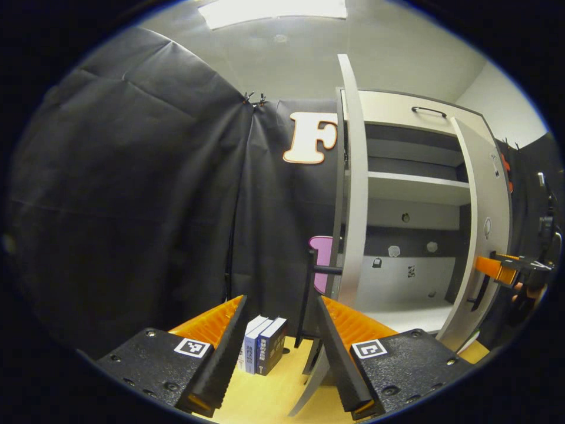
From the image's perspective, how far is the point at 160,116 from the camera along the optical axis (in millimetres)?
359

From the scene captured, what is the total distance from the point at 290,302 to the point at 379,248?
16.90 inches

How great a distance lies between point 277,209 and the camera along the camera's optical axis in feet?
2.461

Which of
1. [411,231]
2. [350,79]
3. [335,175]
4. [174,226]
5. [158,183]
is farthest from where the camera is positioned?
[335,175]

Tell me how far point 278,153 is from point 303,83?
4.326ft

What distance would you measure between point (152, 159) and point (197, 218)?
9.78 inches

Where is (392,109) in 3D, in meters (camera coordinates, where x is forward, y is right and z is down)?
(0.377, 0.302, -0.323)

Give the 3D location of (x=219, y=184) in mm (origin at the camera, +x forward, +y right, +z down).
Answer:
(613, -215, -109)

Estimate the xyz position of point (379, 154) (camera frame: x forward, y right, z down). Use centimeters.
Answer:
(59.4, 35.3, -24.0)

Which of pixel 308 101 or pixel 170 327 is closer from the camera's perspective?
pixel 170 327

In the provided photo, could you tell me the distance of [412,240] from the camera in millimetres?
547

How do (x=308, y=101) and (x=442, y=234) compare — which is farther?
(x=308, y=101)

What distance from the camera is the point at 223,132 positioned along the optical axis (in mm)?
626

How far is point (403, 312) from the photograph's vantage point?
437mm

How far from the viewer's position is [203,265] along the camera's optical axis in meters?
0.562

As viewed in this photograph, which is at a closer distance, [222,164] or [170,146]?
[170,146]

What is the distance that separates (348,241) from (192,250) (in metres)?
0.520

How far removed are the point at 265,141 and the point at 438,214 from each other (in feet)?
2.683

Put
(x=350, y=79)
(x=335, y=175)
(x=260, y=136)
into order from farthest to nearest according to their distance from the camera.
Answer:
(x=260, y=136) > (x=335, y=175) > (x=350, y=79)

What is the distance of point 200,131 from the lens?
1.693 ft

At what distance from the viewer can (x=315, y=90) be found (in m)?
1.388

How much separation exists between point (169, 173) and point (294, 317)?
0.763m

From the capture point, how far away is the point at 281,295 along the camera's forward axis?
70.1 cm
